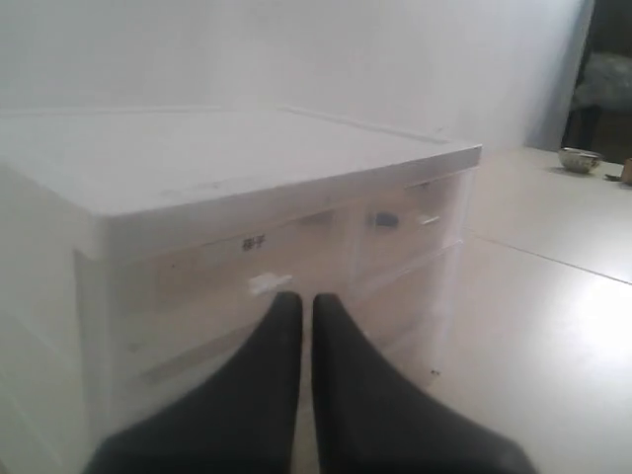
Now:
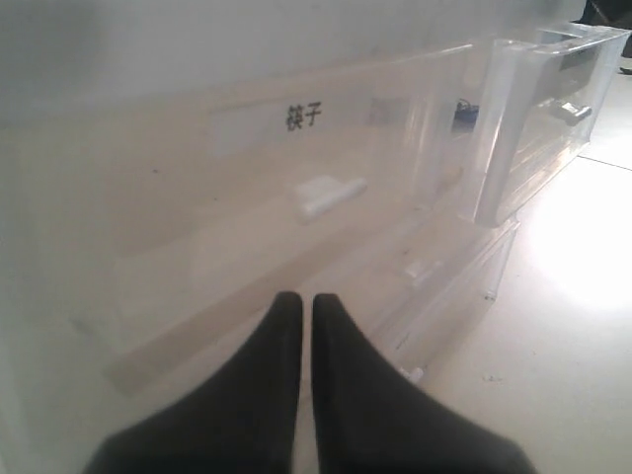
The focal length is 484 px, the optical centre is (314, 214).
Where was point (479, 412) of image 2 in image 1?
hidden
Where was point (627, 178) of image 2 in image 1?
[576, 281]
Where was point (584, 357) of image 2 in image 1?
[491, 423]
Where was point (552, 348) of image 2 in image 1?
[468, 413]
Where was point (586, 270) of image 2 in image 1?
[514, 355]
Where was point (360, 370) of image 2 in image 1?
on the gripper
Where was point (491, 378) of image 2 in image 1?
hidden
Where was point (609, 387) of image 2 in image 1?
hidden
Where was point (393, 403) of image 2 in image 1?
on the gripper
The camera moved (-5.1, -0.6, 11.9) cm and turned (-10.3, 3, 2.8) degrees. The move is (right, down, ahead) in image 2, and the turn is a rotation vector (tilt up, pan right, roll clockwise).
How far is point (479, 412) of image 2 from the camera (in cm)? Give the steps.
Match in image 1: hidden, so can't triangulate
Depth by eye ~ 30.5 cm
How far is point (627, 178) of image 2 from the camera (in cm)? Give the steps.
Match in image 1: (576, 281)
Lens distortion: small
With the camera's turn undone = (576, 281) rotated by (10.3, -3, -2.8) degrees = (543, 181)
Parallax in x = 543 - 627 = -84 px
Pixels from centre = 543 - 314 = 229 px
Depth = (focal length * move right - pixels from centre * move ahead) / parallax = (484 * (-5.1) - 229 * 11.9) / (-84) = (-2468.4 - 2725.1) / (-84) = -5193.5 / (-84) = 61.8 cm
